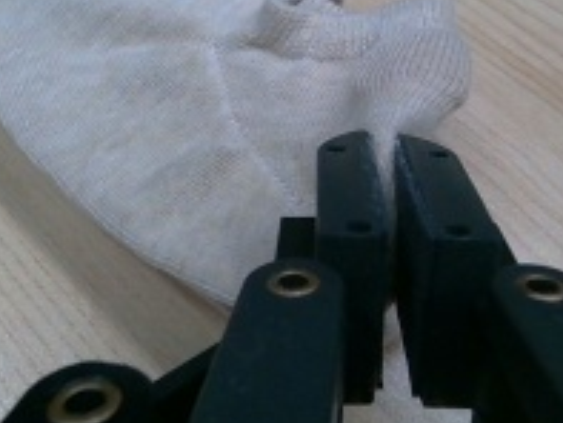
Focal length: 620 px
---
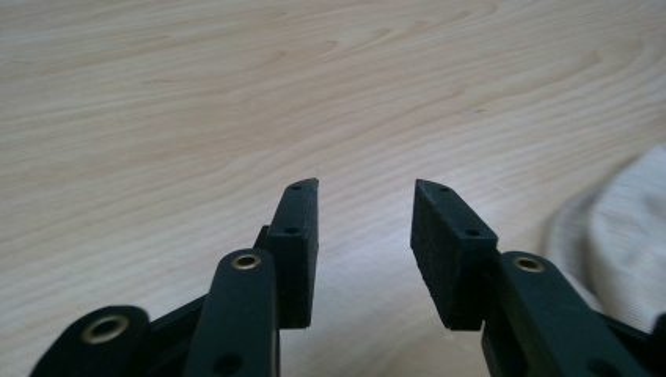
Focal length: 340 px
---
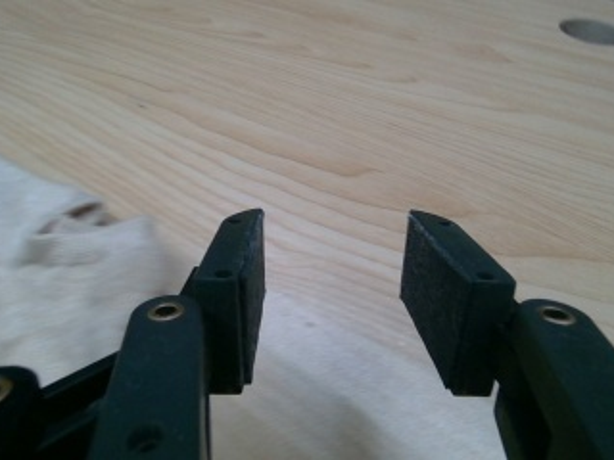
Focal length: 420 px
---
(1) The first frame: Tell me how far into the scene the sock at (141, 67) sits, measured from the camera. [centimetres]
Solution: 13.5 centimeters
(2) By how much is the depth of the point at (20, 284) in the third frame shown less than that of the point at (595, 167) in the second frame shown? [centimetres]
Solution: 4.1 centimeters
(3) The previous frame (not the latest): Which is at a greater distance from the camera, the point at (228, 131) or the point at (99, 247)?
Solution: the point at (228, 131)
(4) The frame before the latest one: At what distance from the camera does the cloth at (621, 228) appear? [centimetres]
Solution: 16.3 centimeters
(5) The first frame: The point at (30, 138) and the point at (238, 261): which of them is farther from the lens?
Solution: the point at (30, 138)
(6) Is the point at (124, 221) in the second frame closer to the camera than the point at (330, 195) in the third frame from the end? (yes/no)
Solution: no
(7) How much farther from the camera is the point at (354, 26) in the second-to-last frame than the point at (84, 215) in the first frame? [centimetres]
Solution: 15.3 centimeters
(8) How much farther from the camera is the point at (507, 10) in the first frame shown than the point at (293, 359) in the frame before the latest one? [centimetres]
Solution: 5.4 centimeters
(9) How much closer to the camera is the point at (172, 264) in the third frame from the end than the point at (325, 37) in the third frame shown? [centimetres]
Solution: 18.6 centimeters
